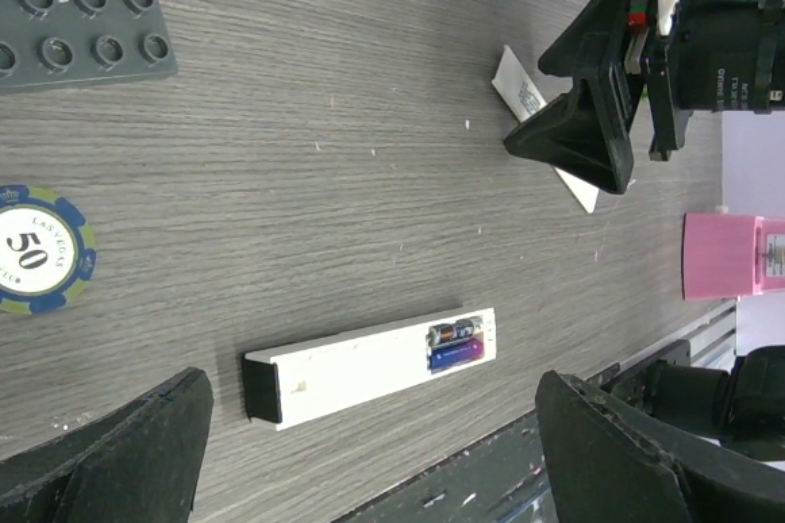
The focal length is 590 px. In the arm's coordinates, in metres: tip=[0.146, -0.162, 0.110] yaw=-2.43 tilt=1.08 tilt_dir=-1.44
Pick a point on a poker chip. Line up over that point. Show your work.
Poker chip: at (22, 241)
Going straight down, the gripper lands at: (186, 349)
Offset right in the picture ≈ -0.055 m
Offset up in the picture ≈ 0.038 m
Picture right, in the arm's axes = (cos(yaw), sin(yaw)) = (cos(-2.43), sin(-2.43)) = (-0.757, -0.653)
Picture up, in the arm's axes = (-sin(yaw), cos(yaw)) = (0.653, -0.757)
Move = offset right × picture right + offset up × picture up = -0.055 × (-0.757, -0.653) + 0.038 × (0.653, -0.757) = (0.066, 0.007) m
New position = tip + move = (0.146, -0.162) + (0.066, 0.007) = (0.212, -0.155) m
Length of the move = √(0.066² + 0.007²) = 0.066 m
Lined up to begin with (within 0.02 m)? 0.066 ≥ 0.02, so no
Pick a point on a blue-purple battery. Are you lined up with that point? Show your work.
Blue-purple battery: at (464, 352)
Going straight down, the gripper lands at: (186, 349)
Offset right in the picture ≈ 0.144 m
Offset up in the picture ≈ -0.011 m
Picture right, in the arm's axes = (cos(yaw), sin(yaw)) = (cos(-2.43), sin(-2.43)) = (-0.757, -0.653)
Picture up, in the arm's axes = (-sin(yaw), cos(yaw)) = (0.653, -0.757)
Move = offset right × picture right + offset up × picture up = 0.144 × (-0.757, -0.653) + (-0.011) × (0.653, -0.757) = (-0.116, -0.086) m
New position = tip + move = (0.146, -0.162) + (-0.116, -0.086) = (0.030, -0.248) m
Length of the move = √((-0.116)² + (-0.086)²) = 0.144 m
Lined up (within 0.02 m)? 0.144 ≥ 0.02, so no
